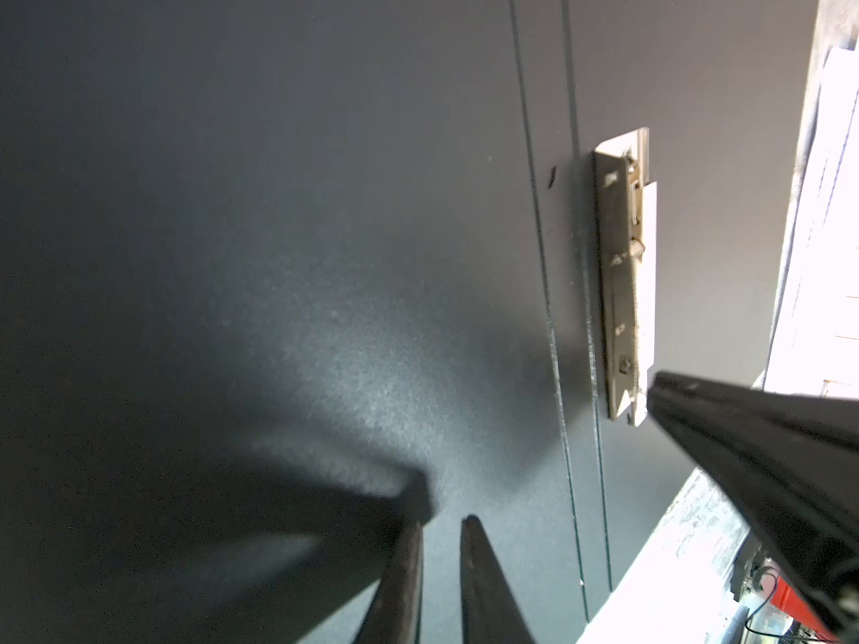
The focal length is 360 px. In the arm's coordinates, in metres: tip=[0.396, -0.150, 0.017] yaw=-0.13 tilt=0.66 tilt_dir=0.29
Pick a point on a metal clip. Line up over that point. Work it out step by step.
Metal clip: pixel (627, 197)
Going straight down, the gripper lands at: (426, 527)
Error right in the picture ≈ 0.065 m
Error up in the picture ≈ 0.083 m
Picture right, in the arm's axes = (cos(yaw), sin(yaw)) = (cos(-0.13), sin(-0.13)) = (0.992, -0.130)
Picture up, in the arm's axes = (-sin(yaw), cos(yaw)) = (0.130, 0.992)
Move = error right * picture right + error up * picture up = 0.065 * (0.992, -0.130) + 0.083 * (0.130, 0.992) = (0.075, 0.074) m
Goal = tip + move = (0.396, -0.150) + (0.075, 0.074) = (0.471, -0.076) m
Length of the move = sqrt(0.075^2 + 0.074^2) = 0.105 m
Already lined up (within 0.02 m)? 0.105 >= 0.02, so no
